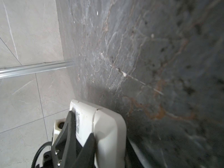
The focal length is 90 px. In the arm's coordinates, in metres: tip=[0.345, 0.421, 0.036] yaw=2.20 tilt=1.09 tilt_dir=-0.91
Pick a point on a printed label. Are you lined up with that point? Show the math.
Printed label: at (77, 123)
Spot straight below the gripper: (126, 128)
Gap right in the image ≈ -0.049 m
Gap up in the image ≈ -0.019 m, ignoring height (the point only appears above the landing spot because of the viewpoint)
Image right, in the arm's axes = (cos(yaw), sin(yaw)) = (cos(2.20), sin(2.20)) = (-0.589, 0.808)
Image up, in the arm's axes = (-sin(yaw), cos(yaw)) = (-0.808, -0.589)
Move = gap right × image right + gap up × image up = -0.049 × (-0.589, 0.808) + (-0.019) × (-0.808, -0.589) = (0.044, -0.028) m
New position = tip + move = (0.345, 0.421) + (0.044, -0.028) = (0.389, 0.393) m
Distance to move = √(0.044² + (-0.028)²) = 0.052 m
Lined up (within 0.02 m)? 0.052 ≥ 0.02, so no
